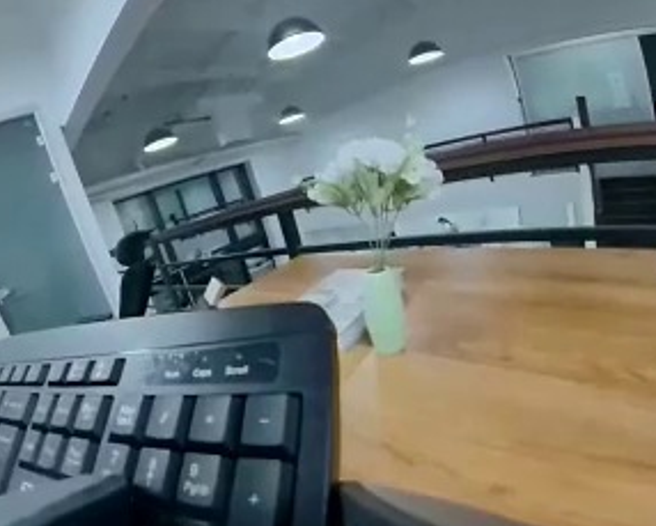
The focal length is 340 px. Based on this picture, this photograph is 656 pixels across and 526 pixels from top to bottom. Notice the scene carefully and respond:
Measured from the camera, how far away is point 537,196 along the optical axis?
209.96 inches

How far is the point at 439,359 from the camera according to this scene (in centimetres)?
48.8

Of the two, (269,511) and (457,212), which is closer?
(269,511)

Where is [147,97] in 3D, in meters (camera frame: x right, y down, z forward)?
(-2.576, -2.618, 4.622)

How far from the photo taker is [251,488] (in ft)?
0.250

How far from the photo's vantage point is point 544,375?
0.404 m

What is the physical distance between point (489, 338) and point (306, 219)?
24.182ft

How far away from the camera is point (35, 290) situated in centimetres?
209.4

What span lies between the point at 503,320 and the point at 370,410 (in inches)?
10.84

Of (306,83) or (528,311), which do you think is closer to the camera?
(528,311)

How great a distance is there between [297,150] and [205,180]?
7.281ft

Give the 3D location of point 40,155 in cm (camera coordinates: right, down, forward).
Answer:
(-228.5, -99.3, 220.0)

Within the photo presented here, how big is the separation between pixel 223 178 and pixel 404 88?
11.820ft

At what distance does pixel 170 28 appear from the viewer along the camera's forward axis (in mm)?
3462

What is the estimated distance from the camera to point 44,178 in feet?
7.320

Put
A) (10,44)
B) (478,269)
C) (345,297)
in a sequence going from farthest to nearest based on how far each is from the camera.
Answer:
(10,44), (478,269), (345,297)

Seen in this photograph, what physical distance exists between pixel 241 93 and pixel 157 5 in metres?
4.632

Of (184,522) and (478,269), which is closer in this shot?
(184,522)

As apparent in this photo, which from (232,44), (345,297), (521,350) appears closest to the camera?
(521,350)

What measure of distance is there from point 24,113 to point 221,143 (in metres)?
3.598

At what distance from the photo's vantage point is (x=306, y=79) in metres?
6.144

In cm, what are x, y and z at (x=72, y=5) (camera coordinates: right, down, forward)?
(-156.6, -184.2, 169.1)

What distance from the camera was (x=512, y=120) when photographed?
17.527 feet
